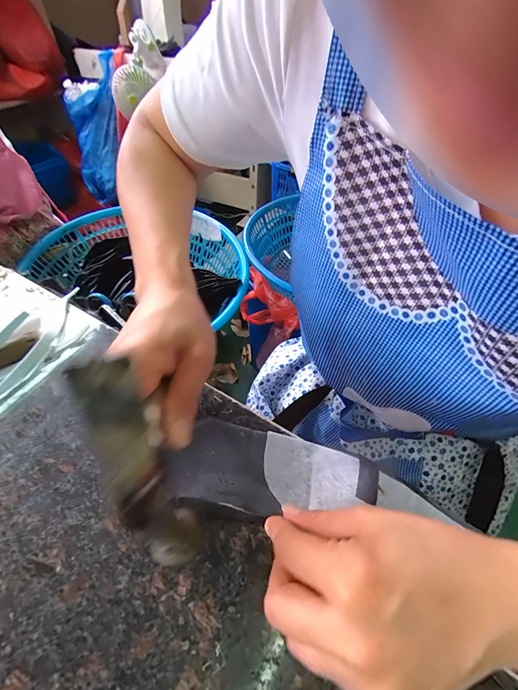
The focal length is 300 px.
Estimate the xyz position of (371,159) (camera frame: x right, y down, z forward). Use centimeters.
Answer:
(7.1, -11.7, 19.0)

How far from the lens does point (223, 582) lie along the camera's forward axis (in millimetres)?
198

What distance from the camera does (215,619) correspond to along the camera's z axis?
18.6cm

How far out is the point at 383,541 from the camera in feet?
0.50

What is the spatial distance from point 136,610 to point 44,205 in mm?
1000

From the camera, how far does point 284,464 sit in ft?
0.80

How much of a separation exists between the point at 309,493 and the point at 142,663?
139 mm

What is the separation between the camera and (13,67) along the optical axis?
4.198 feet

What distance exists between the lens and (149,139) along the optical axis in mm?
295

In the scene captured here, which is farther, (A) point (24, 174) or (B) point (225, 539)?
(A) point (24, 174)

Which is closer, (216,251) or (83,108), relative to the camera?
(216,251)

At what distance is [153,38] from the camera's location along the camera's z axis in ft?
4.23

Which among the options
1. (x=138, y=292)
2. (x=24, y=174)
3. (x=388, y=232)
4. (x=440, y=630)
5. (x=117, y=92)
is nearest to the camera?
(x=440, y=630)

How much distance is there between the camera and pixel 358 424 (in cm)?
35.1

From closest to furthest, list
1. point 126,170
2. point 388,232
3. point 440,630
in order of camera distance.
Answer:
1. point 440,630
2. point 388,232
3. point 126,170

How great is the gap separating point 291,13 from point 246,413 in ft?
0.90

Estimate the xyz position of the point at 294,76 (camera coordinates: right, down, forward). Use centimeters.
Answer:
(2.3, -17.2, 19.3)

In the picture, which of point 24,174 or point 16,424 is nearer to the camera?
point 16,424

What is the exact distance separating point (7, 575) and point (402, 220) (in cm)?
34.6

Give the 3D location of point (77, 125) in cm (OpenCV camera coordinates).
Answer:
(-86.0, -103.7, 142.2)

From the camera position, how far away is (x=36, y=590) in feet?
0.63

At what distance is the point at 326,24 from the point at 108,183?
5.779 feet

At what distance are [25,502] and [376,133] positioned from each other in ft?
1.13
